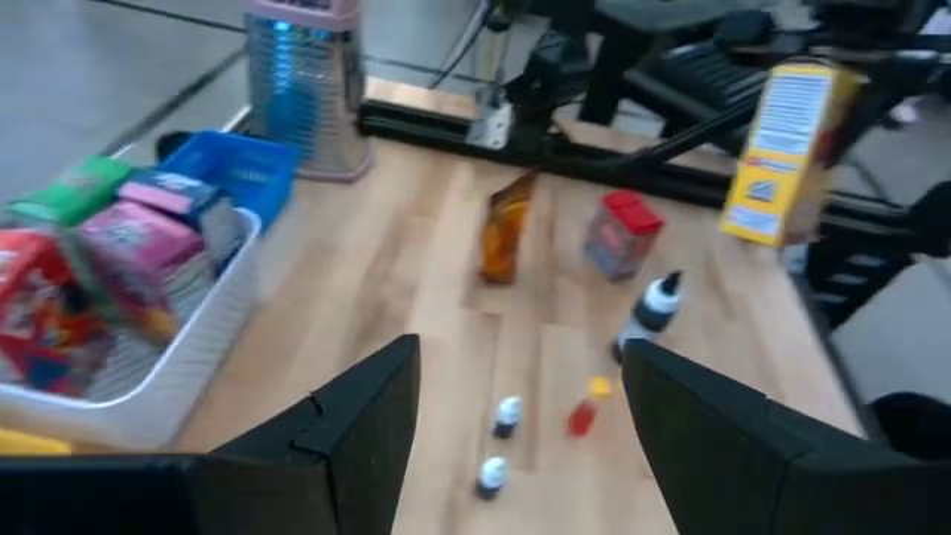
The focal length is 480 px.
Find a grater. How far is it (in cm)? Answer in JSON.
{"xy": [308, 76], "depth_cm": 53.1}
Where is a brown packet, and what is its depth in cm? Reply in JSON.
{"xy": [510, 201], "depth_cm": 46.7}
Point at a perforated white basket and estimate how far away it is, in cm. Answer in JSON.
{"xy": [130, 413], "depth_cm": 29.0}
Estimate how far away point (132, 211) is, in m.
0.331
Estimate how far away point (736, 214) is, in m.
0.361
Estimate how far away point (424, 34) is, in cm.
313.8
